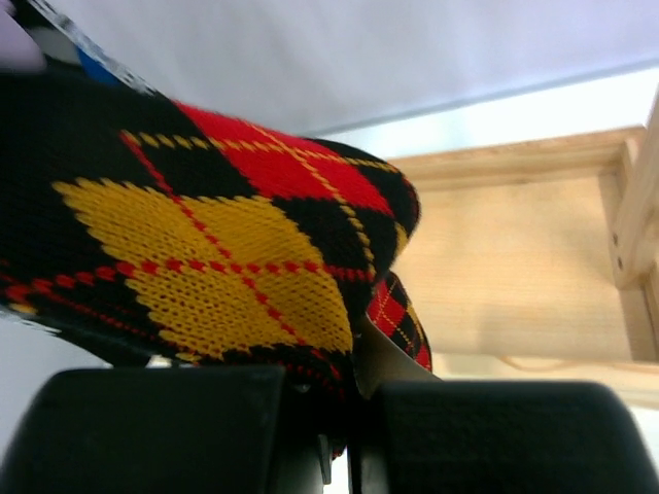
Comparing point <475, 231> with point <488, 442>, the object at greater depth is point <475, 231>.
The distance separating point <415, 82> and point <627, 136> is roughly 27.2 cm.
The range from the camera to point <415, 82> is 54.4 cm.
Looking through the camera, point <642, 468> is about 2.9 cm away.
Point <539, 263> is at a depth of 37.2 cm.
